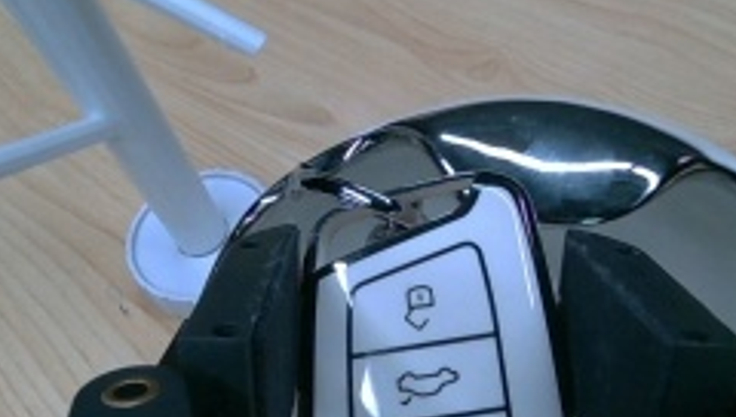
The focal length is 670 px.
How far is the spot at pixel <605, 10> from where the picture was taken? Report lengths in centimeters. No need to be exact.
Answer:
30 cm
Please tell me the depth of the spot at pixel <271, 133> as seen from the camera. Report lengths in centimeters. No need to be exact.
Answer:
29 cm
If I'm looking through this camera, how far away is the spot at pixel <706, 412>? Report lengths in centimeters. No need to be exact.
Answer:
7 cm
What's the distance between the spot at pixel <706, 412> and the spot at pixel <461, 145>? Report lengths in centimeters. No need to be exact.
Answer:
5 cm
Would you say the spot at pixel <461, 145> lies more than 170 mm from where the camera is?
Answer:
no
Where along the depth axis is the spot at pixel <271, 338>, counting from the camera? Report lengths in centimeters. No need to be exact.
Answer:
8 cm
